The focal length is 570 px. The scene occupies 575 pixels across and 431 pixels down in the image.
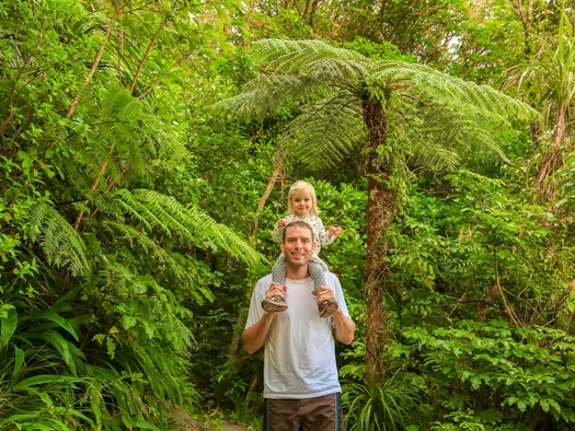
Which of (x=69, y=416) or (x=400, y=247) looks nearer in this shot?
(x=69, y=416)

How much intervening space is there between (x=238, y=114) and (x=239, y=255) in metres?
1.45

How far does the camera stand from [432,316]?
4802 mm

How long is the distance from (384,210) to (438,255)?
2.73 feet

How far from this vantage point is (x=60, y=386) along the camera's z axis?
266 cm

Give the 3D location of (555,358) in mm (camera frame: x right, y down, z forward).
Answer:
(1755, 935, 3687)

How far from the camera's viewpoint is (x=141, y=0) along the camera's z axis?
10.9ft

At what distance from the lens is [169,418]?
3.58 m

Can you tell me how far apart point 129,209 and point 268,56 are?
84.3 inches

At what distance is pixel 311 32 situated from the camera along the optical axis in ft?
31.1

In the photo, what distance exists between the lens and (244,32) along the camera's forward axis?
21.8ft

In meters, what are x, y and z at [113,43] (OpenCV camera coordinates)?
(-1.10, -1.09, 3.64)

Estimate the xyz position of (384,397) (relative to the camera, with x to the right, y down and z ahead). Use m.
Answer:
(0.77, 1.45, 4.50)

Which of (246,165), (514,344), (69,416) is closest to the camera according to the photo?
(69,416)

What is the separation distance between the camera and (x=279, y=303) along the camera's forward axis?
209cm

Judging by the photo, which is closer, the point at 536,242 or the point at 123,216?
the point at 123,216

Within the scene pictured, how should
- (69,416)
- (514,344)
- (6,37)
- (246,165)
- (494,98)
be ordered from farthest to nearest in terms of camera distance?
1. (246,165)
2. (494,98)
3. (514,344)
4. (6,37)
5. (69,416)

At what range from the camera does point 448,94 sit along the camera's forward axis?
439 cm

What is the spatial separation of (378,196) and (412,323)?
4.57 feet

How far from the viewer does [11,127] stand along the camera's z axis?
2.80 meters

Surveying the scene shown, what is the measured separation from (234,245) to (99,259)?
126 centimetres

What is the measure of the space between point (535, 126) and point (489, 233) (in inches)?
126

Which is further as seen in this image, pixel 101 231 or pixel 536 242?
pixel 536 242
